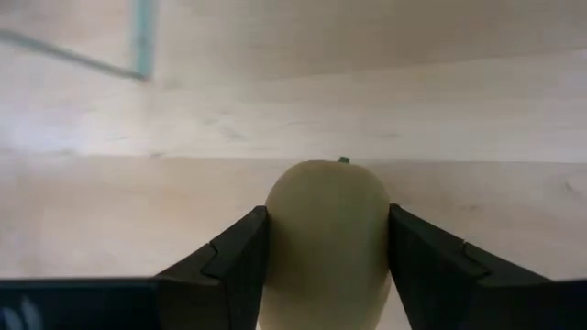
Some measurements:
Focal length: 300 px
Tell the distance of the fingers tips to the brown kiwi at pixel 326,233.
0.018 m

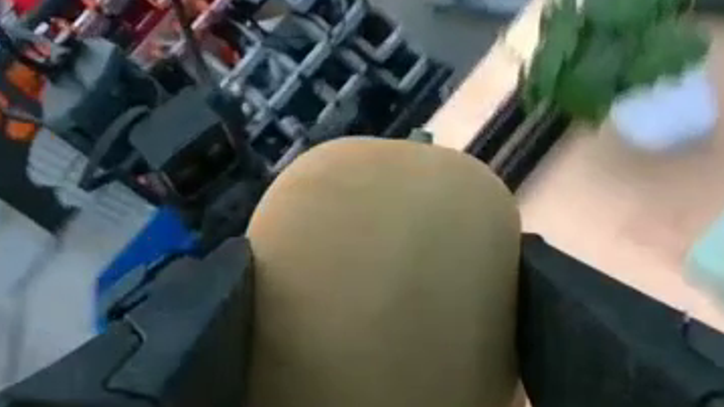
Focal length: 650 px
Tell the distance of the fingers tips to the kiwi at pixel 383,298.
0.020 m

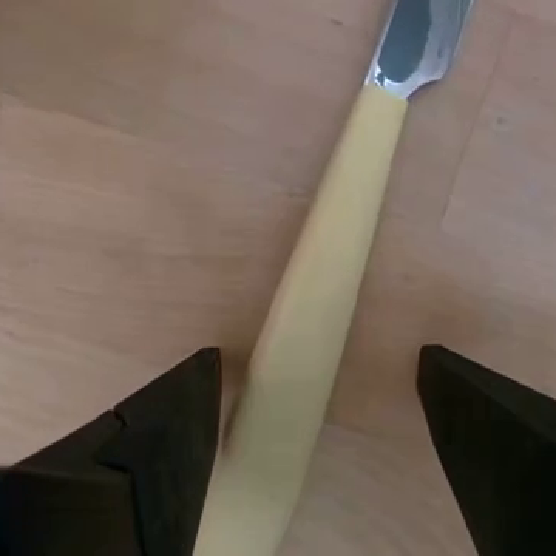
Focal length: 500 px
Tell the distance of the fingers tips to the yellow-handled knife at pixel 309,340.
0.010 m

